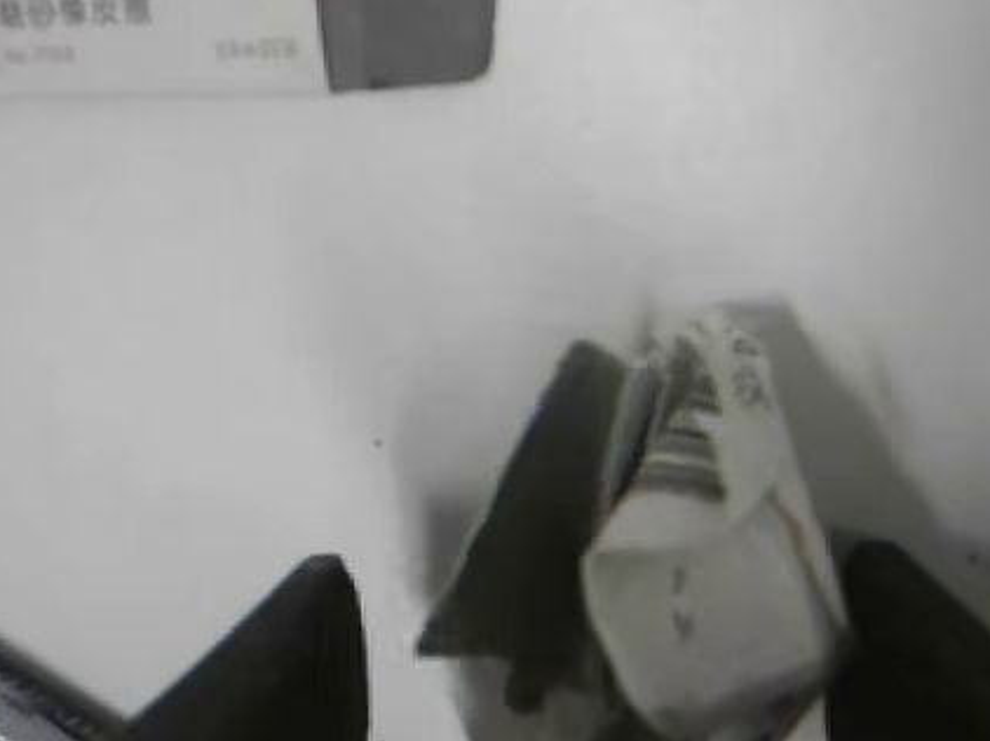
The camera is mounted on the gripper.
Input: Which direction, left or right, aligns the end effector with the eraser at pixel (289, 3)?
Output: left
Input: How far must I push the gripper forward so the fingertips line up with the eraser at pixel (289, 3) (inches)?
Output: 0.3
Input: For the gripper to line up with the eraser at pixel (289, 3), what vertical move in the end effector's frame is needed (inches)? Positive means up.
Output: +2.5
